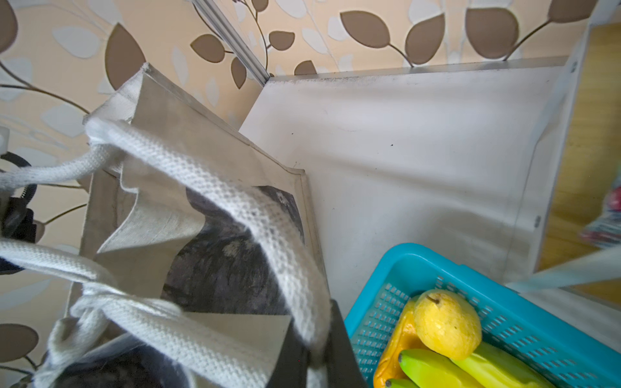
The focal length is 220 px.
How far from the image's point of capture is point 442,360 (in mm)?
218

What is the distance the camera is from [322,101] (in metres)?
0.550

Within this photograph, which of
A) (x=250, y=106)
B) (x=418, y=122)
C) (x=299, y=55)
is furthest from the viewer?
(x=250, y=106)

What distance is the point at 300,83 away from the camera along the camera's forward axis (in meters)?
0.629

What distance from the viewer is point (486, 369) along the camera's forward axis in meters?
0.196

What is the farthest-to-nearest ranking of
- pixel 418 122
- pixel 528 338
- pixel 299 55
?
pixel 299 55
pixel 418 122
pixel 528 338

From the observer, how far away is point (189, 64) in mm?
610

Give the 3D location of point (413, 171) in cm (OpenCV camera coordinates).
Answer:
(16.1, -2.6, 36.8)

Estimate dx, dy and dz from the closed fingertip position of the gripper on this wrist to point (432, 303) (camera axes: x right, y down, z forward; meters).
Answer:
(0.105, 0.047, 0.104)

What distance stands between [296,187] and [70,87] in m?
0.522

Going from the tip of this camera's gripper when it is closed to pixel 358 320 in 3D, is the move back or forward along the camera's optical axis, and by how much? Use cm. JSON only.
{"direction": "forward", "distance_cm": 13.0}

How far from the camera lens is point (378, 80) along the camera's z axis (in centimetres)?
49.4

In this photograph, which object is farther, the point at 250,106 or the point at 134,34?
the point at 250,106

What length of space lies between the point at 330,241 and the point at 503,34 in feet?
1.410

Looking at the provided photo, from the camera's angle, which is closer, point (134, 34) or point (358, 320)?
point (358, 320)

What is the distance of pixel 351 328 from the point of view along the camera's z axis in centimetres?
22.3

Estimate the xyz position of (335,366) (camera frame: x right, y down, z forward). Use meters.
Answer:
(0.005, 0.047, 0.061)

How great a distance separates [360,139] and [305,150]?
132 mm

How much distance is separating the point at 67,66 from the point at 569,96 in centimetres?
78.5

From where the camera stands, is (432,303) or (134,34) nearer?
(432,303)

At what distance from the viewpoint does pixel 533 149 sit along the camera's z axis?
30.0 centimetres

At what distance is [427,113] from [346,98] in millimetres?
189

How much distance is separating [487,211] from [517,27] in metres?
0.282

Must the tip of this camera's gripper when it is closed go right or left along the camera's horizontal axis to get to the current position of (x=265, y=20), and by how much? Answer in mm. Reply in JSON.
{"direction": "left", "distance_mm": 137}

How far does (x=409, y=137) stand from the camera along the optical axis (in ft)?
1.307

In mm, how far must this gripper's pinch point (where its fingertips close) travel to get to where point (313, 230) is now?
306

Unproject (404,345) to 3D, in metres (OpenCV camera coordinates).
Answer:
(0.095, 0.163, 0.241)
